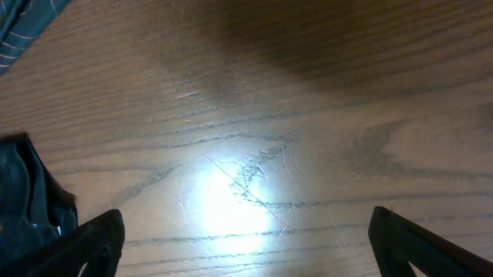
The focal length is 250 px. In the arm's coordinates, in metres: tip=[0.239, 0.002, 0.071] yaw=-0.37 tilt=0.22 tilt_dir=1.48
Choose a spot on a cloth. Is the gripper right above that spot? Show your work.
Cloth: pixel (26, 15)
Where the gripper would land: (252, 160)
Gap right in the image ≈ -0.150 m
Gap up in the image ≈ 0.097 m
Image right, in the arm's axes = (cos(yaw), sin(yaw)) = (cos(-0.37), sin(-0.37)) = (0.932, -0.362)
Image up, in the arm's axes = (-sin(yaw), cos(yaw)) = (0.362, 0.932)
Move = gap right * image right + gap up * image up = -0.150 * (0.932, -0.362) + 0.097 * (0.362, 0.932) = (-0.105, 0.145) m
Goal = tip + move = (0.239, 0.002) + (-0.105, 0.145) = (0.134, 0.147) m
Distance to move = sqrt((-0.105)^2 + 0.145^2) = 0.179 m
Lined up (within 0.02 m)? 0.179 >= 0.02, so no
